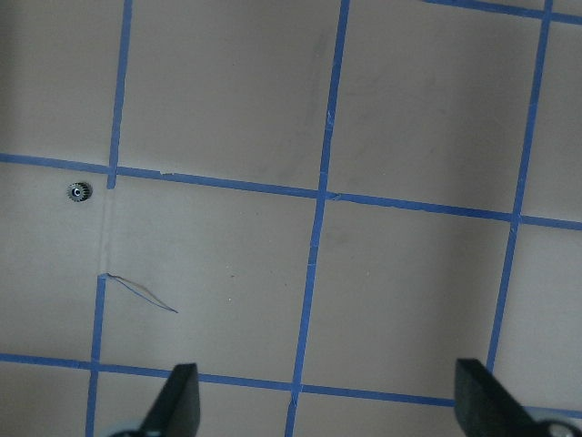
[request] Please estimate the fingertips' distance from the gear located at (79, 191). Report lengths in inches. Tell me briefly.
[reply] Roughly 16.9 inches.
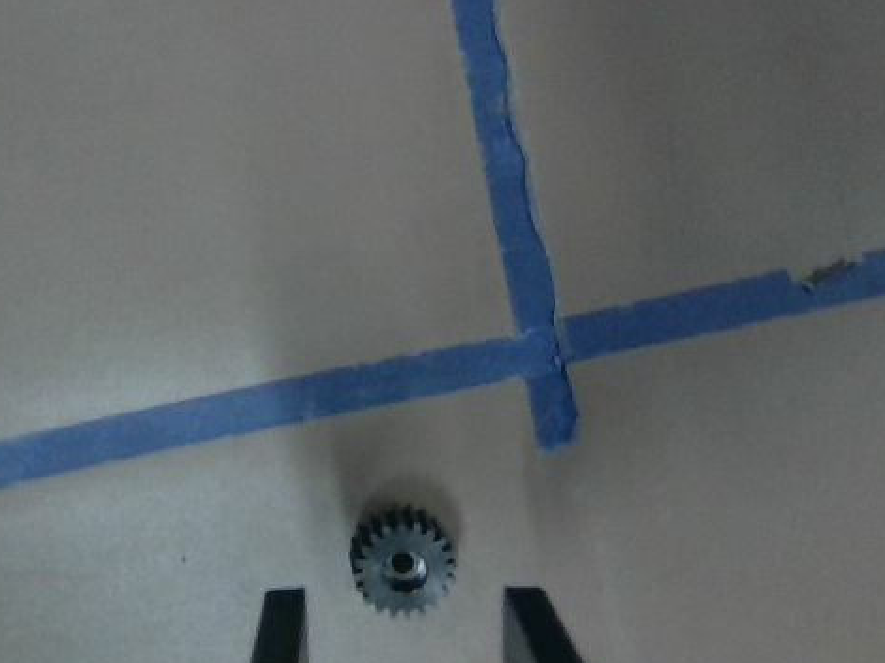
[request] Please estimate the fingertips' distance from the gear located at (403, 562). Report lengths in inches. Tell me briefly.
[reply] Roughly 1.3 inches.
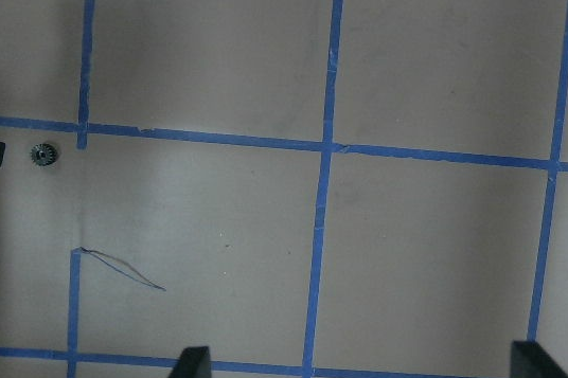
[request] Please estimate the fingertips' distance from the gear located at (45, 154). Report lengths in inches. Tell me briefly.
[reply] Roughly 17.6 inches.
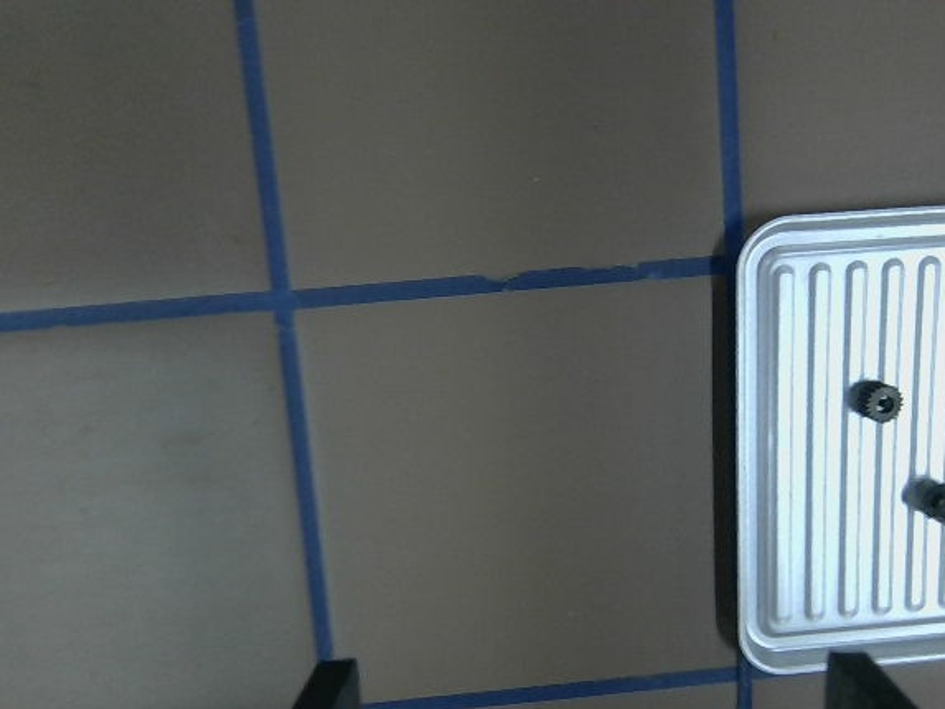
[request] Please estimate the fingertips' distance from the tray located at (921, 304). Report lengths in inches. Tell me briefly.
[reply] Roughly 13.6 inches.
